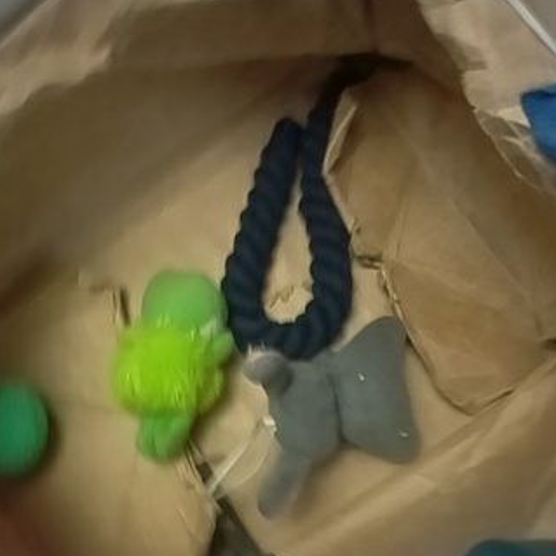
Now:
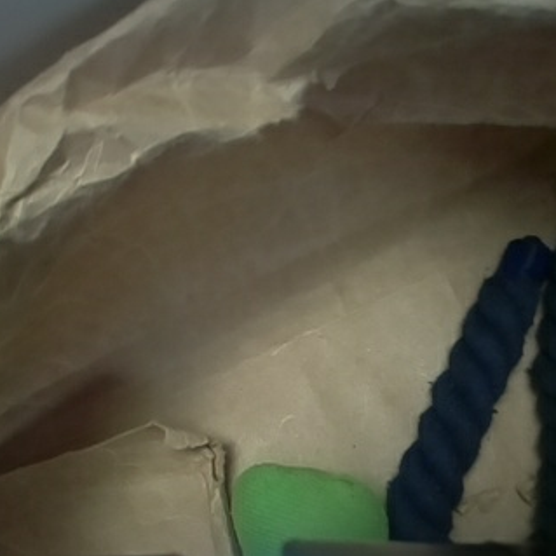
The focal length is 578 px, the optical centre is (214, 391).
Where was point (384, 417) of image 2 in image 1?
[217, 255]
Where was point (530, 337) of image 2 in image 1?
[297, 187]
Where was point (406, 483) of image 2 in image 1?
[232, 280]
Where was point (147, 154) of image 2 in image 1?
[31, 95]
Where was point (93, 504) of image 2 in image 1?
[42, 341]
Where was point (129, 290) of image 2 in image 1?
[45, 197]
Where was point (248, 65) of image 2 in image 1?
[77, 46]
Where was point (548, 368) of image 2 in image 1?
[306, 206]
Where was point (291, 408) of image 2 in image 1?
[159, 260]
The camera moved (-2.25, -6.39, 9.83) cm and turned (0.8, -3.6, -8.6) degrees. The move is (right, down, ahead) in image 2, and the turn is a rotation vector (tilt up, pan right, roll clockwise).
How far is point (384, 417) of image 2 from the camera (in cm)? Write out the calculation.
Match in image 1: (217, 255)
Lens distortion: small
Corrected for the turn = (217, 255) rotated by (-0.8, 3.6, 8.6) degrees = (273, 268)
Disparity in y = 268 - 417 = -149 px
Pixels from centre = 268 - 391 = -123 px
Depth = (focal length × move down - pixels from centre × move ahead) / disparity = (578 × (-6.39) - (-123) × 9.83) / (-149) = (-3693.42 - (-1209.09)) / (-149) = -2484.33 / (-149) = 16.7 cm
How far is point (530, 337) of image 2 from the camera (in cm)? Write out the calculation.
Match in image 1: (297, 187)
Lens distortion: too large to triangulate
Depth ≈ 15.9 cm
